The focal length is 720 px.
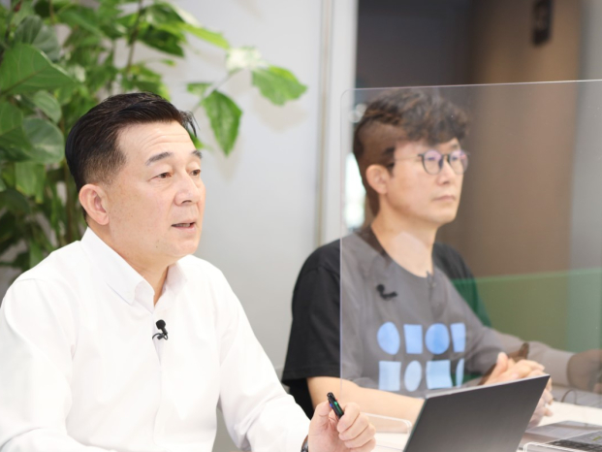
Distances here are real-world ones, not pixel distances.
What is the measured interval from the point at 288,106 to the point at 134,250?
206 centimetres

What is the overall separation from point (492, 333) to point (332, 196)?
5.67 feet

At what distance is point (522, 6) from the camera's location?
9.64ft

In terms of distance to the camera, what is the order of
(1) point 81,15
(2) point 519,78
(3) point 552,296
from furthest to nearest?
1. (2) point 519,78
2. (1) point 81,15
3. (3) point 552,296

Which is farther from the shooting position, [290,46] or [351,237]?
[290,46]

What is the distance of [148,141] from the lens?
4.77 ft

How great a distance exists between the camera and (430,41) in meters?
3.19

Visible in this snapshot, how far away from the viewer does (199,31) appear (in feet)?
8.81

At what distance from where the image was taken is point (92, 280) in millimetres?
1438

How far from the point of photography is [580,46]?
276 cm

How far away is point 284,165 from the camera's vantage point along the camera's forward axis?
342 cm

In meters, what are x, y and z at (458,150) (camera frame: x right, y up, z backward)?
(0.38, 0.18, -1.73)

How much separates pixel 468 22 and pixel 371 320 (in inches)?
72.6

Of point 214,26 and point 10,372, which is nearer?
point 10,372

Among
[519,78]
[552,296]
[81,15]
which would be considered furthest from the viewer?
[519,78]

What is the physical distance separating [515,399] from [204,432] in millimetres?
689

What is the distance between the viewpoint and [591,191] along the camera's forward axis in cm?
162

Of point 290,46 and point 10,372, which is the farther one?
point 290,46

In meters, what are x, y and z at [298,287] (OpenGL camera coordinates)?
(-0.01, -0.18, -2.07)

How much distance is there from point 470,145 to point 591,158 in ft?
0.88

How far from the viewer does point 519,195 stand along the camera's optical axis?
1.71 m

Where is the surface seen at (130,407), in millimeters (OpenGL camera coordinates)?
(-337, -359, -1409)

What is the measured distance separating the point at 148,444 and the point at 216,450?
309mm
